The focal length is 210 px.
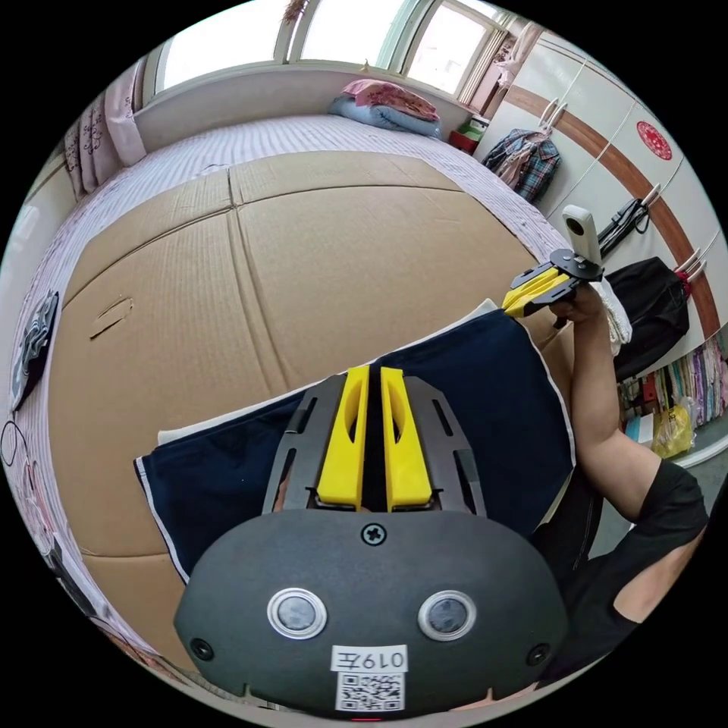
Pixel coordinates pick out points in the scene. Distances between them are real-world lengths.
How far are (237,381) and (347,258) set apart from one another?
0.326 meters

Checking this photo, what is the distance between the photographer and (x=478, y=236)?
1.926 ft

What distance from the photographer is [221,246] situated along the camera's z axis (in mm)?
377

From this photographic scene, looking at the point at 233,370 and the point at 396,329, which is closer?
the point at 233,370

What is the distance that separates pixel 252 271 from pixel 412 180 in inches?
31.00

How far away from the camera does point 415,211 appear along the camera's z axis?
0.560m

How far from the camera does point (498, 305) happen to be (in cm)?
46.9

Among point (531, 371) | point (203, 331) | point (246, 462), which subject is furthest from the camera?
point (531, 371)

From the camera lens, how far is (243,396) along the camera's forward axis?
0.944 feet

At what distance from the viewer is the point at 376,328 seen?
1.220ft

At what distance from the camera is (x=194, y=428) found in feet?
0.793

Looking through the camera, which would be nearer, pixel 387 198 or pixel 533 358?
pixel 533 358

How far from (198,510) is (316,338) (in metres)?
0.313

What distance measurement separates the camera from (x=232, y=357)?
30.4 centimetres

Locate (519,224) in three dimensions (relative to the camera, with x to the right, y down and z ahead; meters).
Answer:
(0.869, -0.817, 0.853)

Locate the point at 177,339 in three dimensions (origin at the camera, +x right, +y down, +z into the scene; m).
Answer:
(-0.339, -0.054, 0.290)

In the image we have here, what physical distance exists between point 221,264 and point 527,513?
0.807 metres

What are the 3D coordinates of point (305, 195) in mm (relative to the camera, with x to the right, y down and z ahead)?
(-180, -518, 496)

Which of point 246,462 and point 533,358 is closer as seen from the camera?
point 246,462

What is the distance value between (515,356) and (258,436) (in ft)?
1.568

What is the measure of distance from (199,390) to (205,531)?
20.8cm

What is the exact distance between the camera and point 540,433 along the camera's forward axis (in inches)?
13.53

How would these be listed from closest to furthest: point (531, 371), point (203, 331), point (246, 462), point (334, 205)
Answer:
point (246, 462), point (203, 331), point (531, 371), point (334, 205)
